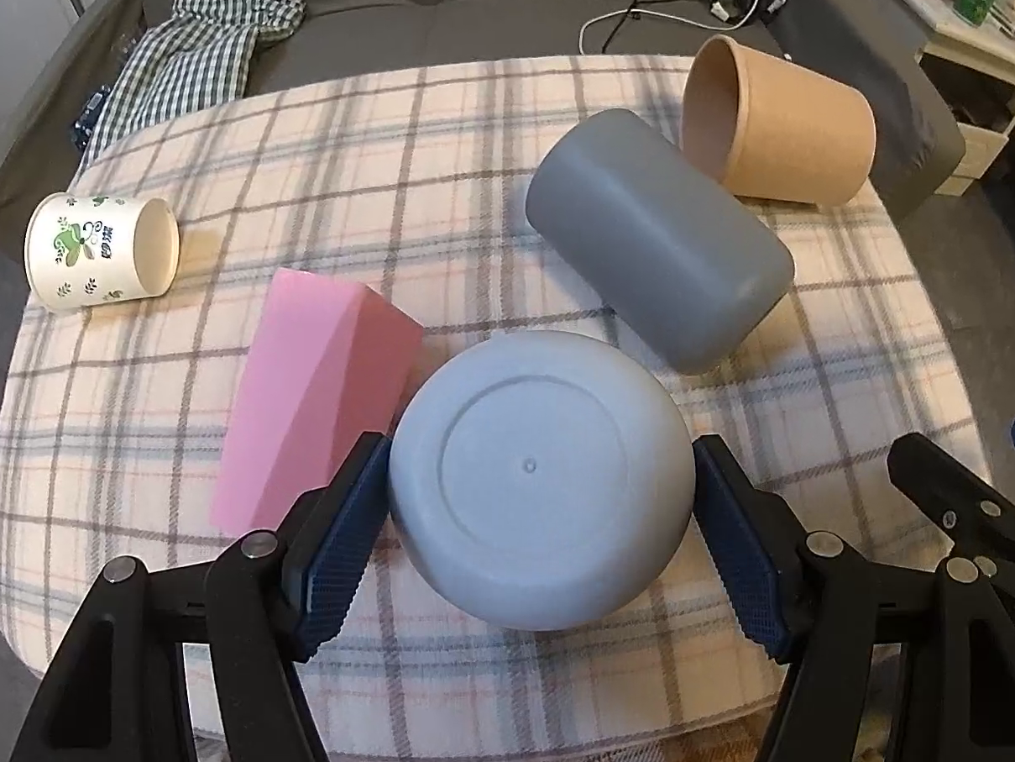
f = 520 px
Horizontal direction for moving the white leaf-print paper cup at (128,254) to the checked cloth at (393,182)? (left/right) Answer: right
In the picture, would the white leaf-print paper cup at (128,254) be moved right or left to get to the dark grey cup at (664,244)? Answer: right
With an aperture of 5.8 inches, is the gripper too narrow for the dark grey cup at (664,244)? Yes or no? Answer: no
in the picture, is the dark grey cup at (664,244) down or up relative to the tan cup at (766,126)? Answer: down
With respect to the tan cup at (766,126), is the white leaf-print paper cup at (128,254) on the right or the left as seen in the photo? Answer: left
